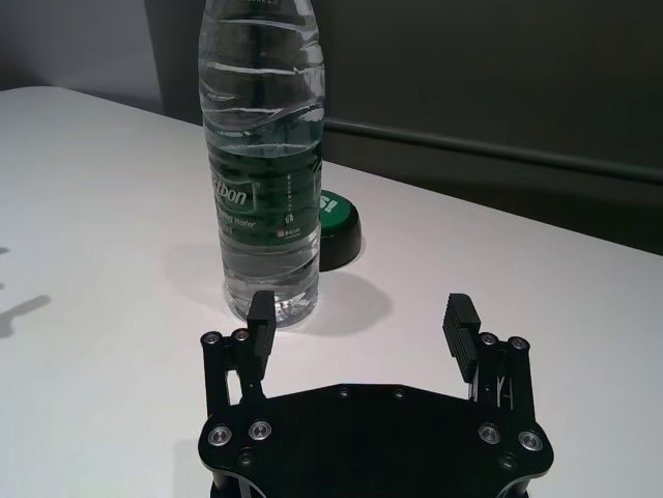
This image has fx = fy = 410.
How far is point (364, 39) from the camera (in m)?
0.838
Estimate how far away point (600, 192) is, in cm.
86.8
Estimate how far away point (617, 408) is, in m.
0.251
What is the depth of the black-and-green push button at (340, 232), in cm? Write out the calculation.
Actual size ≈ 6.2 cm
Endpoints: (339, 195), (341, 265)
Size in the image = √((341 − 339)² + (265 − 195)²) = 70 px
Distance from the camera = focal length × actual size / size in the image = 410 × 6.2 / 70 = 36.3 cm
